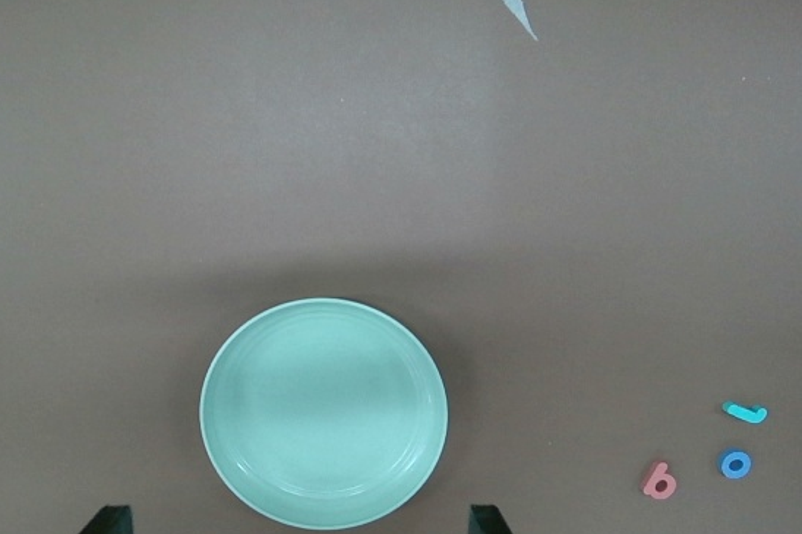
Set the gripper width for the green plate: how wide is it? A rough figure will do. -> approx. 197 millimetres
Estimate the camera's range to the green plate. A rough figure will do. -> approx. 473 millimetres
